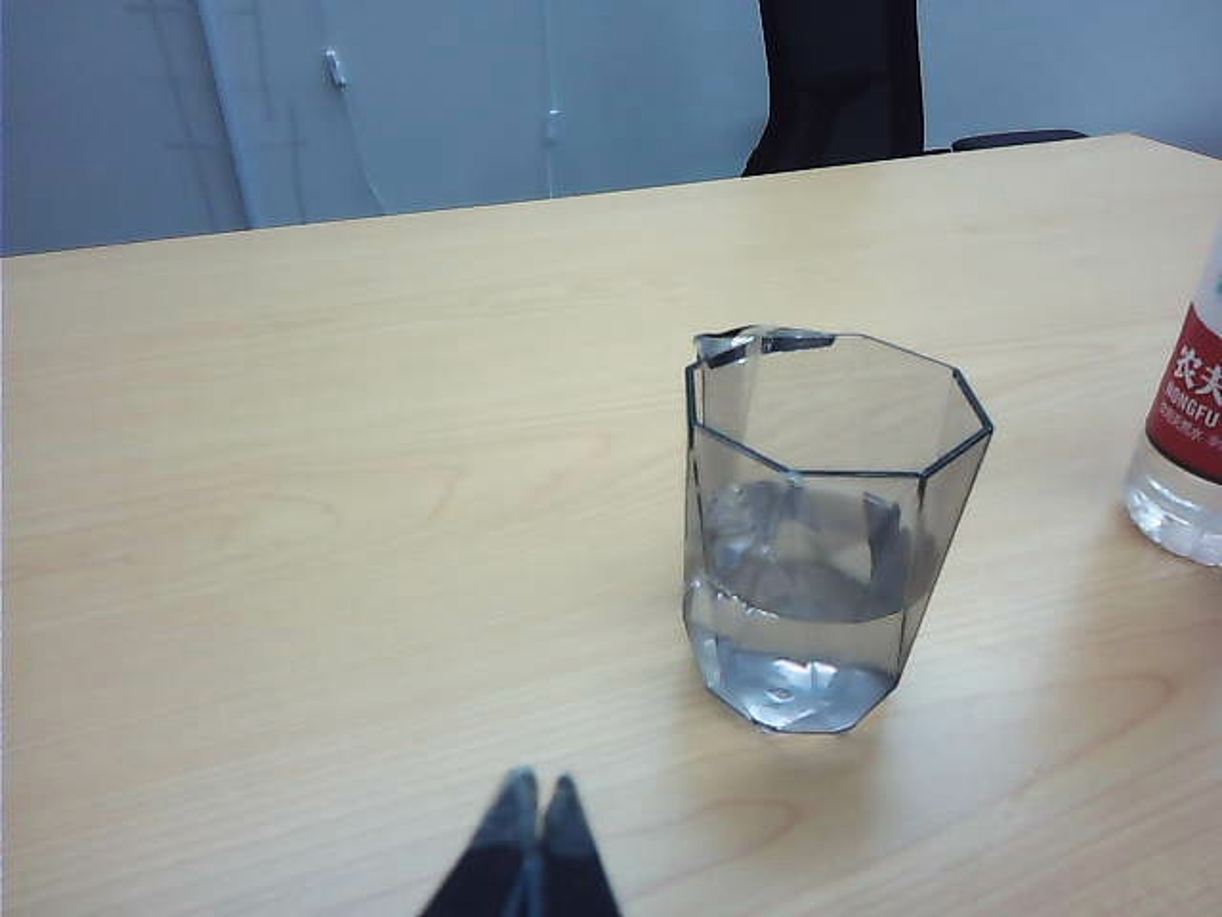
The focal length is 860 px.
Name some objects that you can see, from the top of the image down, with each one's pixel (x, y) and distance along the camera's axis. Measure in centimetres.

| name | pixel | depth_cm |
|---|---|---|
| black office chair | [844, 81] | 138.4 |
| clear drinking glass | [831, 476] | 20.4 |

